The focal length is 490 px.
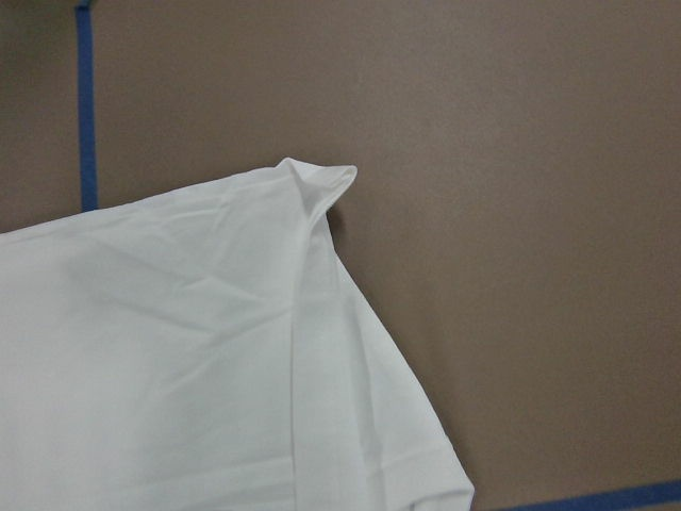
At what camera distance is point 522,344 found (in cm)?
26.6

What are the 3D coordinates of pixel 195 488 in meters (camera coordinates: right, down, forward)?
(-0.075, 0.120, 0.252)

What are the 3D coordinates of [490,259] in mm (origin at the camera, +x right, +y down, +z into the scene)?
(84, 3, 278)

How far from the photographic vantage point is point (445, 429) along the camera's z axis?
257 mm

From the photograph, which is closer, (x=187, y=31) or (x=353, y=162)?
(x=353, y=162)

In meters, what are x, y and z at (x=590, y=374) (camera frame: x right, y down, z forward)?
(0.132, 0.064, 0.261)

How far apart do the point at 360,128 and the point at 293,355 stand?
0.462 ft

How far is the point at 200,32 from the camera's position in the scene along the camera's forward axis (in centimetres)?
31.9

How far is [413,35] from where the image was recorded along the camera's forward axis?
0.313 metres

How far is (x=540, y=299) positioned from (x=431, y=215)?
7.6cm

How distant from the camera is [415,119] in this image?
30.0 centimetres

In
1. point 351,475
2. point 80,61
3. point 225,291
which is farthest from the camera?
point 80,61

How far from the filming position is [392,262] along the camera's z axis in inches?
11.02

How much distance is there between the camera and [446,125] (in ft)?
0.979

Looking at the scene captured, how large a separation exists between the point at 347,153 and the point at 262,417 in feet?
0.518

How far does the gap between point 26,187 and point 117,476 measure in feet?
0.587

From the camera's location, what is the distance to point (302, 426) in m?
0.257

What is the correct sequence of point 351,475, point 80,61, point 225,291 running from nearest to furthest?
point 351,475 → point 225,291 → point 80,61

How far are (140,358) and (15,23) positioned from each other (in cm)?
24.4

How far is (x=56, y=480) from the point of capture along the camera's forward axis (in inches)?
9.99

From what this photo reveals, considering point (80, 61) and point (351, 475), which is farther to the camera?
point (80, 61)

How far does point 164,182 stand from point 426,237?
160 mm
